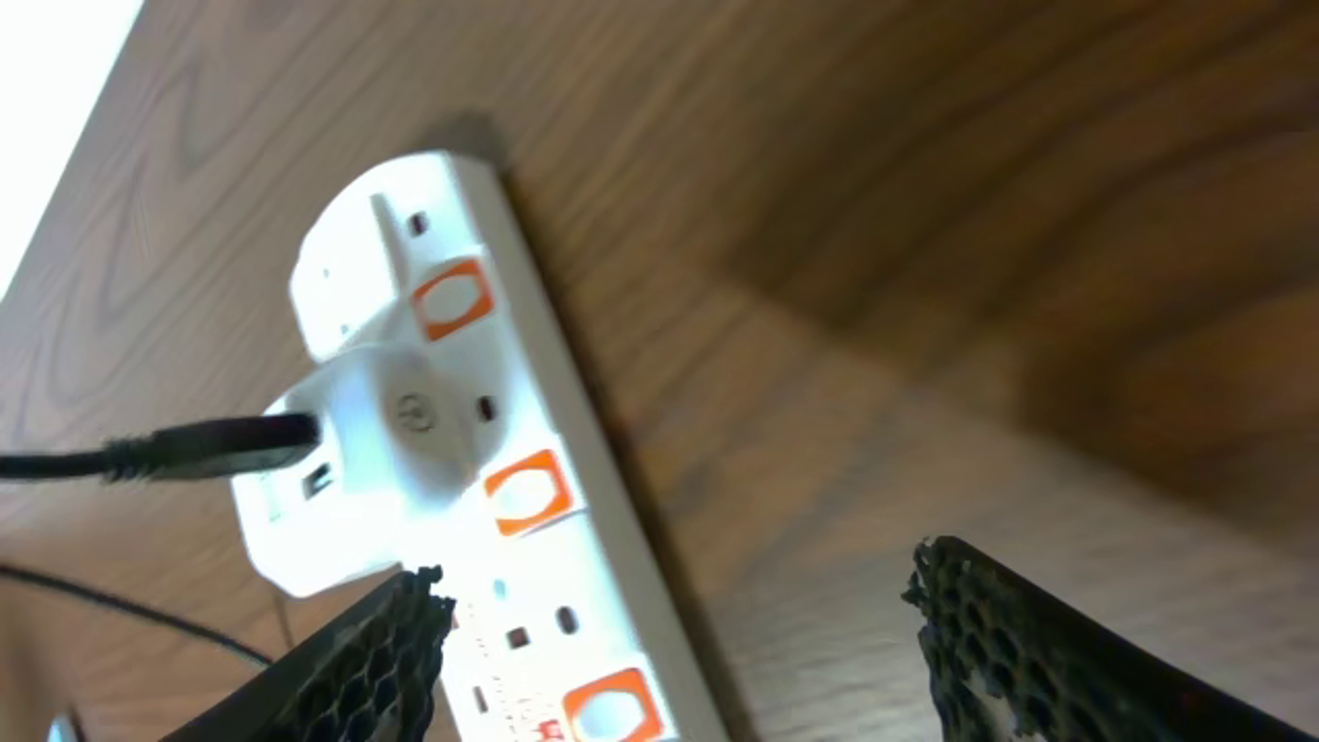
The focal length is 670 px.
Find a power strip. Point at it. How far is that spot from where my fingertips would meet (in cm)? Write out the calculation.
Where the fingertips would meet: at (651, 613), depth ≈ 9.5 cm
Power strip: at (460, 477), depth ≈ 15.2 cm
Ahead = object depth - fingertip depth = 15.2 - 9.5 = 5.7 cm
Right of the fingertips ≈ -4.3 cm
Down from the fingertips ≈ -1.0 cm
Straight-line distance = sqrt(ahead^2 + right^2 + down^2) = sqrt(5.7^2 + (-4.3)^2 + (-1.0)^2) = 7.2 cm
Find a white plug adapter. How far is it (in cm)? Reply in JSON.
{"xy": [326, 508], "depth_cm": 14.6}
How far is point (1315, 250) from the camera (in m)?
0.099
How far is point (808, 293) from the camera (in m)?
0.143
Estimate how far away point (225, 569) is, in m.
0.298
